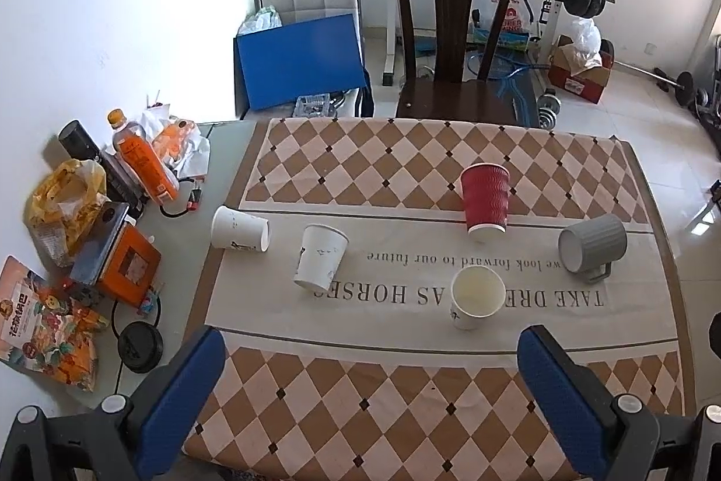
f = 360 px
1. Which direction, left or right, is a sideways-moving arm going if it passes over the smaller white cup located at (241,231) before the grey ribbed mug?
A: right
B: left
A
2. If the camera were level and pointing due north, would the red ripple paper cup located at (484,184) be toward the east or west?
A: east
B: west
A
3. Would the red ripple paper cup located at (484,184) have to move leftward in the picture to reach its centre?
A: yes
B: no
A
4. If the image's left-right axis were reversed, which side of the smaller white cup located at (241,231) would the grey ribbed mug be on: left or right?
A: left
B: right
A
